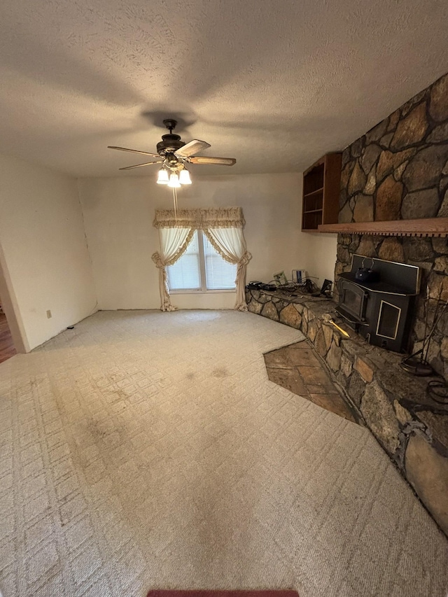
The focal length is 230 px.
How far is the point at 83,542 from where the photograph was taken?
1.21 meters

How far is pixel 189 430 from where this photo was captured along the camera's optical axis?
189 cm

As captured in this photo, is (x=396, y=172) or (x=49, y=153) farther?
(x=49, y=153)

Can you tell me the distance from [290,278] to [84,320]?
3.99 meters

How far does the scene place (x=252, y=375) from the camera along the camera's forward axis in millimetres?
2576

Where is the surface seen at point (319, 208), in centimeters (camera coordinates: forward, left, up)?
(387, -160, 150)

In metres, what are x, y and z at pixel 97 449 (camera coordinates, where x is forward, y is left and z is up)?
(1.74, 0.95, -1.14)

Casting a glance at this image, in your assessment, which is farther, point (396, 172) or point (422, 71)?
point (396, 172)

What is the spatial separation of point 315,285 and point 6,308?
4.67 meters

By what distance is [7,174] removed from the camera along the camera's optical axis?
2.86 metres

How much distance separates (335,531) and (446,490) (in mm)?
611

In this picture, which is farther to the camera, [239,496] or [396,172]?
[396,172]

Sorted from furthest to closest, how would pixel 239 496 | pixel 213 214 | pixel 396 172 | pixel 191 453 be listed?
pixel 213 214 → pixel 396 172 → pixel 191 453 → pixel 239 496

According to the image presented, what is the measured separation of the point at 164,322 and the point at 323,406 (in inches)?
112

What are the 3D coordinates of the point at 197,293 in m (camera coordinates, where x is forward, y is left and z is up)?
(4.64, 0.54, 0.10)

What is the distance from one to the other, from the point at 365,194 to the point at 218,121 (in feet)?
5.61

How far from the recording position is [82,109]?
1.80 metres

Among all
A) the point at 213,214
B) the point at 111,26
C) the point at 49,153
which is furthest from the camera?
the point at 213,214

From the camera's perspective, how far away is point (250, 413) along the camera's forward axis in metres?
2.03

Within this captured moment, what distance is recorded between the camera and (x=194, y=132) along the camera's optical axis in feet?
7.47

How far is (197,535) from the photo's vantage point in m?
1.24

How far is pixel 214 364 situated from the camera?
2814mm

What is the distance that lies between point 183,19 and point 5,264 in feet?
10.7
